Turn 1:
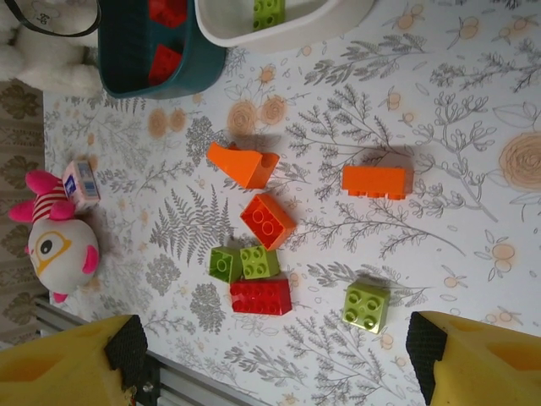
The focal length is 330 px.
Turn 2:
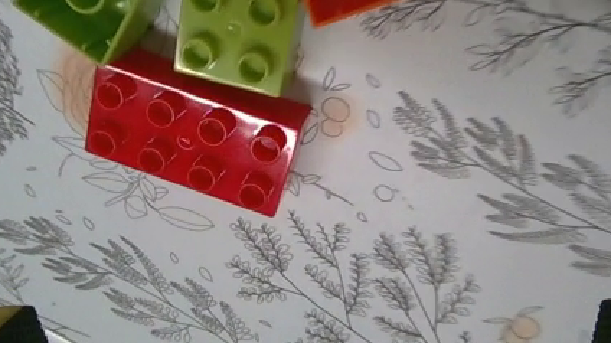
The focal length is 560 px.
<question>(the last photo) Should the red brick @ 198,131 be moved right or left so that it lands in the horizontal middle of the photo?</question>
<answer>right</answer>
